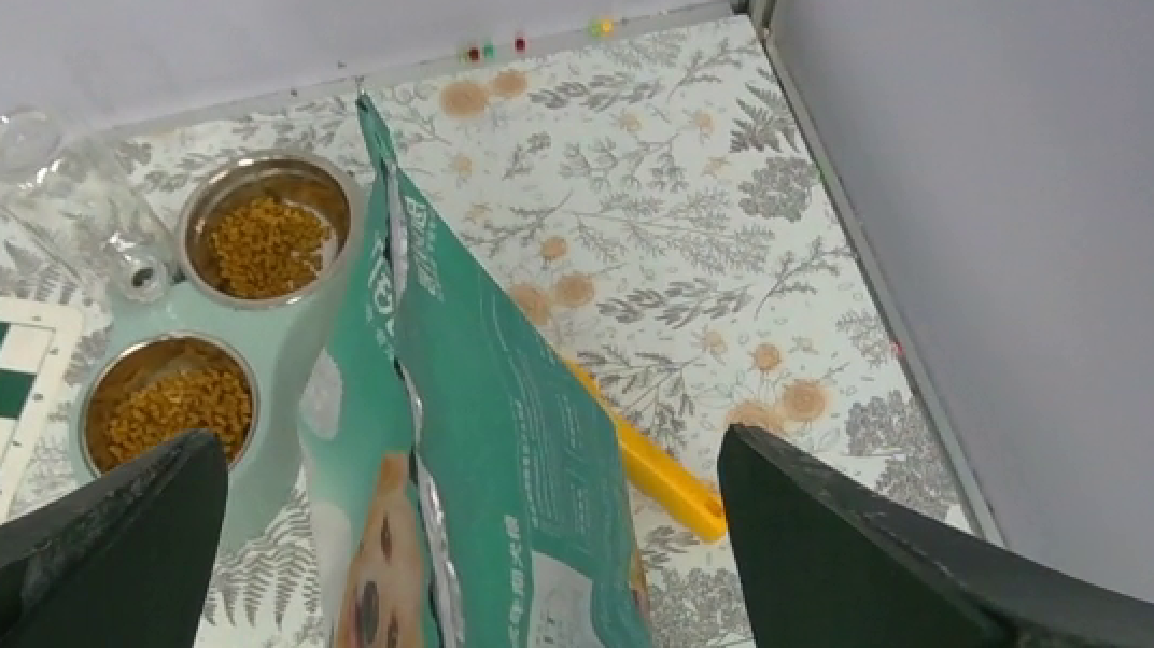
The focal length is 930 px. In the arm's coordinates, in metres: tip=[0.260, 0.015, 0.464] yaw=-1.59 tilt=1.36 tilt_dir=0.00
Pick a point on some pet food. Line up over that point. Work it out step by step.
Pet food: pixel (476, 545)
Where the gripper would land: (520, 626)
Error right in the picture ≈ -0.011 m
Error up in the picture ≈ 0.021 m
Picture right, in the arm's axes = (cos(yaw), sin(yaw)) = (cos(-1.59), sin(-1.59)) = (-0.019, -1.000)
Picture up, in the arm's axes = (-sin(yaw), cos(yaw)) = (1.000, -0.019)
Move = error right × picture right + error up × picture up = -0.011 × (-0.019, -1.000) + 0.021 × (1.000, -0.019) = (0.021, 0.011) m
Goal = tip + move = (0.260, 0.015) + (0.021, 0.011) = (0.281, 0.026) m
Length of the move = √(0.021² + 0.011²) = 0.024 m
Lined up before the move (within 0.02 m)? 0.024 ≥ 0.02, so no
